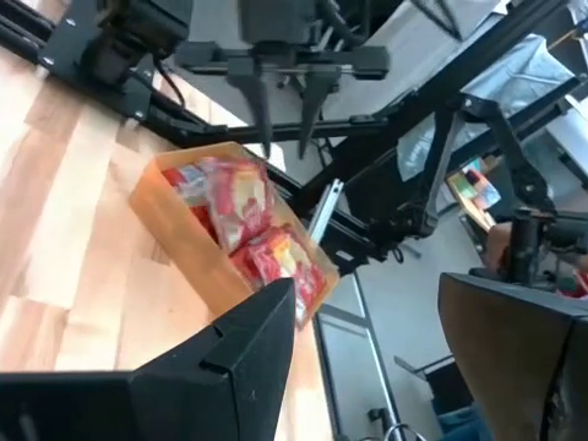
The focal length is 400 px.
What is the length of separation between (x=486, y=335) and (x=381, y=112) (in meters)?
0.657

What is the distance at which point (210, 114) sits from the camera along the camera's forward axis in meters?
0.708

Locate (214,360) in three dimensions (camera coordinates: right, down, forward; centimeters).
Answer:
(-1.2, 2.2, 6.2)

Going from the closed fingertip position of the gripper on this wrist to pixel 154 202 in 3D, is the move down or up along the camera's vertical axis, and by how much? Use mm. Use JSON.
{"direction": "up", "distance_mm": 40}

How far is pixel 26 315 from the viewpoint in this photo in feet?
1.079

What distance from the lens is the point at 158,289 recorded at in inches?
17.24

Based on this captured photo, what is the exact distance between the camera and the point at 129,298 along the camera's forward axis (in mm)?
406

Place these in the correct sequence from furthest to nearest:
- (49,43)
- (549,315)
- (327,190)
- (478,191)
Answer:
(478,191) → (327,190) → (49,43) → (549,315)

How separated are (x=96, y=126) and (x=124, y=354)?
28.6 cm

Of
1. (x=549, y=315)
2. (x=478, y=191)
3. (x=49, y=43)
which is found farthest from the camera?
(x=478, y=191)

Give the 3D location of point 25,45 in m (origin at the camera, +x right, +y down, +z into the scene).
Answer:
(-0.301, -0.196, 0.473)

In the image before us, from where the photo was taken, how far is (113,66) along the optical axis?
1.638ft

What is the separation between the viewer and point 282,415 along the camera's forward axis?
1.543ft

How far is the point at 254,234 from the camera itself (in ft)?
1.648

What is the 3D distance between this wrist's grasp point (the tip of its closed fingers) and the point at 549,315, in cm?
5.4

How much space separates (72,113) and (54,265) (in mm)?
211

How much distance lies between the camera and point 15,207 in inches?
14.68

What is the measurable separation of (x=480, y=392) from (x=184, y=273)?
426mm

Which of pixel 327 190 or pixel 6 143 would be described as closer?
pixel 6 143

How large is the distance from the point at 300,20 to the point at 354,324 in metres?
2.391

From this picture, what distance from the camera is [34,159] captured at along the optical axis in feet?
1.364

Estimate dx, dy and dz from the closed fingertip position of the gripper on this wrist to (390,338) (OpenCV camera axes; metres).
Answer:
(0.636, 0.783, 2.530)

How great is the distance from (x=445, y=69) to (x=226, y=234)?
463mm

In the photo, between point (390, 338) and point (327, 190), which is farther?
point (390, 338)

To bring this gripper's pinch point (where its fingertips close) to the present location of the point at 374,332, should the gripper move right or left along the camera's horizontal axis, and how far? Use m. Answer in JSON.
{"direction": "right", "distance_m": 0.512}

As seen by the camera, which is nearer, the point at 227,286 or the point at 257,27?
the point at 257,27

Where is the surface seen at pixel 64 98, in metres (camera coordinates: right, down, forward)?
(-0.270, -0.144, 0.492)
